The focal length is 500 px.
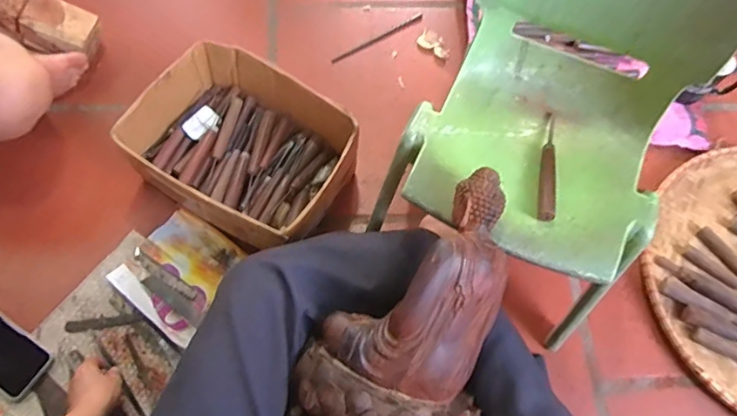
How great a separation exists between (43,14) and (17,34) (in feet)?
0.20

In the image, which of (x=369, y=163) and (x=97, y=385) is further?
(x=369, y=163)

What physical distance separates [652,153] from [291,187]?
66.8 cm

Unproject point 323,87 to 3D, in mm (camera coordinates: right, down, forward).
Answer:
(-87, -232, 960)

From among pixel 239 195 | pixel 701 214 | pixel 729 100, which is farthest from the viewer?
pixel 729 100

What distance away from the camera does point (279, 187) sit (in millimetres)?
806

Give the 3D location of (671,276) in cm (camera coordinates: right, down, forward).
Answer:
(49.3, 11.1, 83.5)

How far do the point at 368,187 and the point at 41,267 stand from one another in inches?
21.66

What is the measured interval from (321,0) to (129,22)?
0.41 metres

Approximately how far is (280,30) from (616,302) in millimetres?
804

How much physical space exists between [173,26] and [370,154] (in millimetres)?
512

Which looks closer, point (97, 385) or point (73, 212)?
point (97, 385)

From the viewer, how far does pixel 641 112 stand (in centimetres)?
65.8

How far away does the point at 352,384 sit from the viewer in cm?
51.9

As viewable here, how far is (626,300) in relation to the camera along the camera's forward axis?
835 millimetres

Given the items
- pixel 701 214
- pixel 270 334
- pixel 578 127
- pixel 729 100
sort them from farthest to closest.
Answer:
pixel 729 100
pixel 701 214
pixel 578 127
pixel 270 334

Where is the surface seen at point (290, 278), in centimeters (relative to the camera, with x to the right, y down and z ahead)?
(-8.9, 8.0, 56.4)

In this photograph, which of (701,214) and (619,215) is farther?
(701,214)

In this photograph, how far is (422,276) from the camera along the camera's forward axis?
0.52 meters

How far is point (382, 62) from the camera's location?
1.00 meters

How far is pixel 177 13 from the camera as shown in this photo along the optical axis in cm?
104.7

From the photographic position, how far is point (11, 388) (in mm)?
693

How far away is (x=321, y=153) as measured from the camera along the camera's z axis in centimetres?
85.3
